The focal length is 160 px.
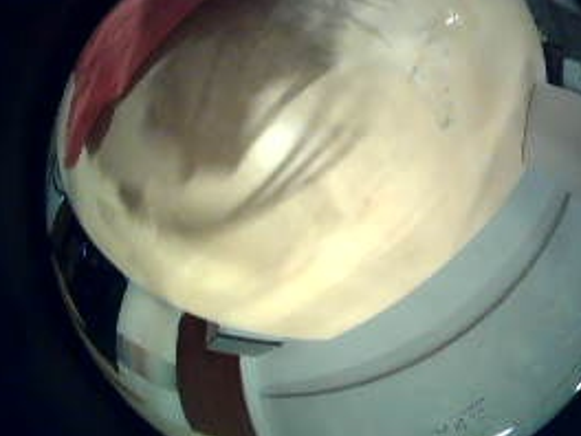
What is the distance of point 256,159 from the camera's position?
0.092 m

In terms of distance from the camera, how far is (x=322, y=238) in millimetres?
133

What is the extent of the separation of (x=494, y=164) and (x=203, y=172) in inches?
11.71

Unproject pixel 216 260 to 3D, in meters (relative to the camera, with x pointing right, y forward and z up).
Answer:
(-0.064, 0.141, -0.037)

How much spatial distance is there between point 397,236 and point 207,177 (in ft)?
0.550

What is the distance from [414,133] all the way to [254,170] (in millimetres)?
109

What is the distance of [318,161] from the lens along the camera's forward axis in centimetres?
9.4

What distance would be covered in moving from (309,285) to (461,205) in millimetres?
203

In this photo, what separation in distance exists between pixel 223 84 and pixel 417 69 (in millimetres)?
114

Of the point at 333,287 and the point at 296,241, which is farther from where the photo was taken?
the point at 333,287

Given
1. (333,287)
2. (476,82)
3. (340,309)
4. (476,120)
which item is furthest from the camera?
(340,309)

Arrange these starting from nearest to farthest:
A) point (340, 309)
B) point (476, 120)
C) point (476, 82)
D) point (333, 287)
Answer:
point (476, 82)
point (476, 120)
point (333, 287)
point (340, 309)

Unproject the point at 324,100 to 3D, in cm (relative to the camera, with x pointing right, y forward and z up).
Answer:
(1.4, 7.2, 6.2)

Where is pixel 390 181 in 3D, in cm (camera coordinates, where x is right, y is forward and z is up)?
(7.2, 10.4, 2.6)

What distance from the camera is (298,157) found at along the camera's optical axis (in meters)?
0.092

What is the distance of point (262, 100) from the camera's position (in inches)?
2.87

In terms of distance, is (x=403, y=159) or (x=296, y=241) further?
(x=296, y=241)

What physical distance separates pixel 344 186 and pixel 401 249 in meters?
0.118

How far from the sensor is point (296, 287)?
17.3 cm

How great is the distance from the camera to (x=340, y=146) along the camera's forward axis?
0.289 feet

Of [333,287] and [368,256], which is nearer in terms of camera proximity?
[368,256]

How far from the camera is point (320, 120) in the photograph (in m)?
0.079

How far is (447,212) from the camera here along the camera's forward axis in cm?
13.0
